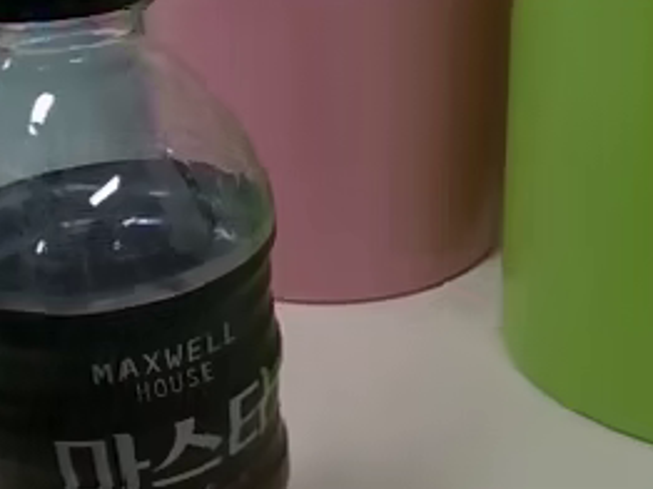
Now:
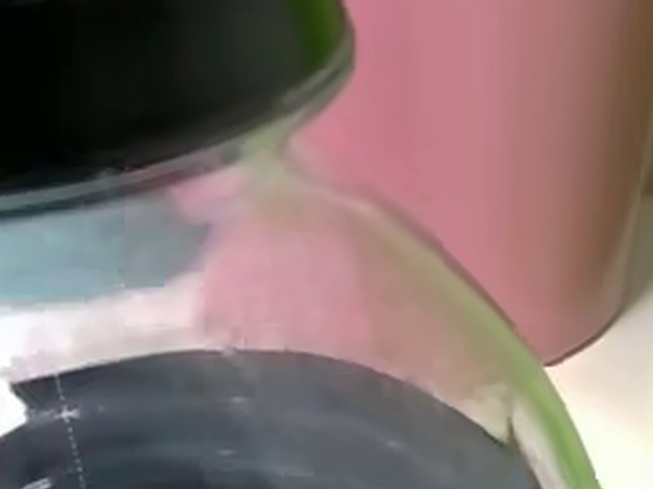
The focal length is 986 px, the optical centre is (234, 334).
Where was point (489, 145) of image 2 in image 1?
[370, 129]
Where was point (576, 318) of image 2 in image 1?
[446, 259]
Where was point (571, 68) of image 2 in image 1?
[423, 78]
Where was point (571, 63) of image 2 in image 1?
[423, 74]
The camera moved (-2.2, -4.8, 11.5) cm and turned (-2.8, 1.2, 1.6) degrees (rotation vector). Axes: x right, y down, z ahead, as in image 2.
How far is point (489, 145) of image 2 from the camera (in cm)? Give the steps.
Match in image 1: (370, 129)
Lens distortion: small
With the camera's turn undone = (370, 129) rotated by (2.8, -1.2, -1.6) degrees = (344, 75)
Disparity in x = 344 - 489 = -145 px
Pixels from centre = 344 - 234 = 110 px
Depth = (focal length · move right - pixels from centre · move ahead) / disparity = (986 · (-2.2) - 110 · 11.5) / (-145) = (-2169.2 - 1265) / (-145) = -3434.2 / (-145) = 23.7 cm
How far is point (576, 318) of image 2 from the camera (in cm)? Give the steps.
Match in image 1: (446, 259)
Lens distortion: small
With the camera's turn undone = (446, 259) rotated by (2.8, -1.2, -1.6) degrees = (423, 205)
Disparity in x = 423 - 576 = -153 px
Pixels from centre = 423 - 234 = 189 px
Depth = (focal length · move right - pixels from centre · move ahead) / disparity = (986 · (-2.2) - 189 · 11.5) / (-153) = (-2169.2 - 2173.5) / (-153) = -4342.7 / (-153) = 28.4 cm
